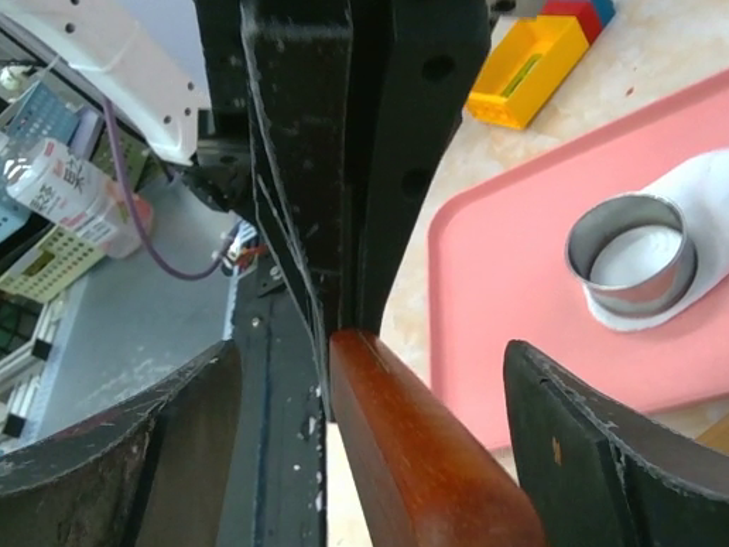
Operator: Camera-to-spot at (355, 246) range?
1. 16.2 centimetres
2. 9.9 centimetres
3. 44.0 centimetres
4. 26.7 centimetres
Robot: 1
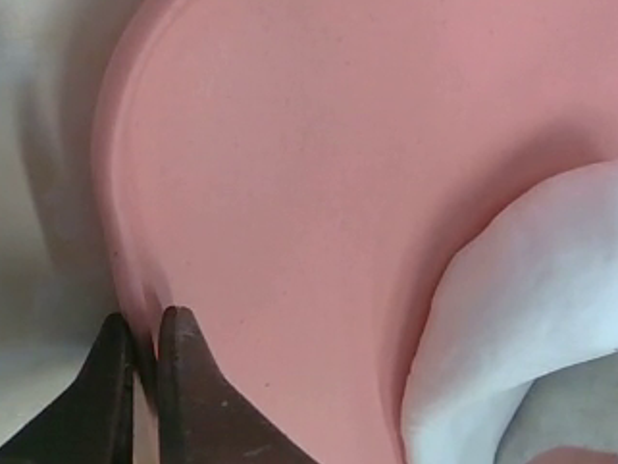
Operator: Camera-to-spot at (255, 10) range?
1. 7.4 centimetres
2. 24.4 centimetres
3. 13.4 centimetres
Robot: 3
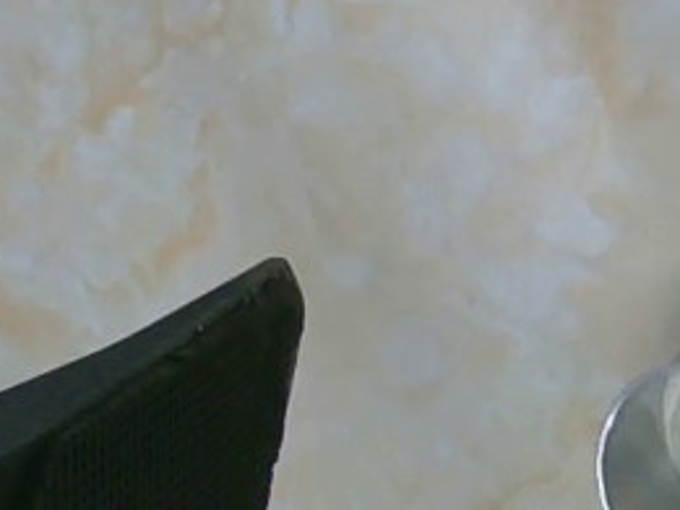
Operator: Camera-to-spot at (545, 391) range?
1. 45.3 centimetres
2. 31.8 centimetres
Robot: 2
